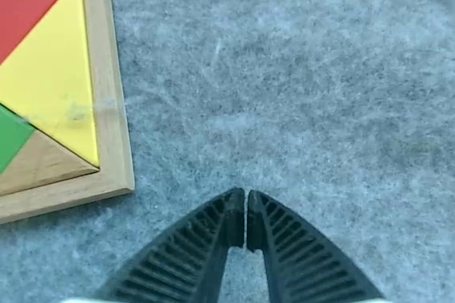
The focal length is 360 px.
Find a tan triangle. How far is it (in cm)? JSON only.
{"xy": [42, 162], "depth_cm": 14.8}
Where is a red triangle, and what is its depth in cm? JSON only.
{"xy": [24, 3], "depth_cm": 17.1}
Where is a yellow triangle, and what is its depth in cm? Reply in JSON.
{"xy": [45, 77], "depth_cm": 15.9}
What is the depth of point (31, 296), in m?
0.14
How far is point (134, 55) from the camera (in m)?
0.17
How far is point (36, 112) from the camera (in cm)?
15.4
